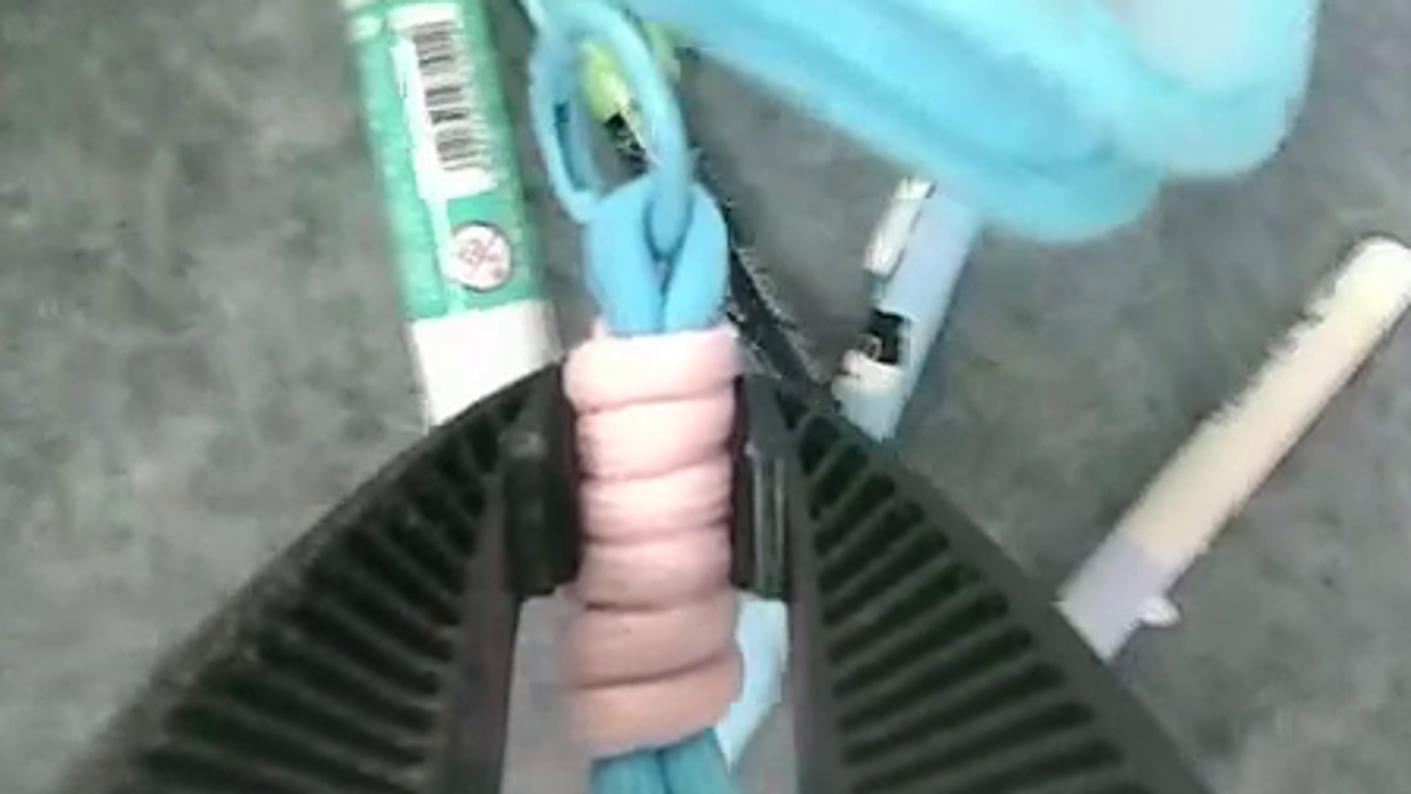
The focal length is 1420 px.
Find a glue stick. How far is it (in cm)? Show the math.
Pixel: (439, 152)
Edge pixels: (378, 173), (510, 147)
Span in the image = sqrt((510 - 378)^2 + (173 - 147)^2) = 135 px
True span ≈ 2.0 cm
Distance from the camera = focal length * true span / span in the image = 1420 * 2.0 / 135 = 21.0 cm
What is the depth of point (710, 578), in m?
0.126
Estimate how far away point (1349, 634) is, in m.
0.252
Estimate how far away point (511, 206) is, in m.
0.218
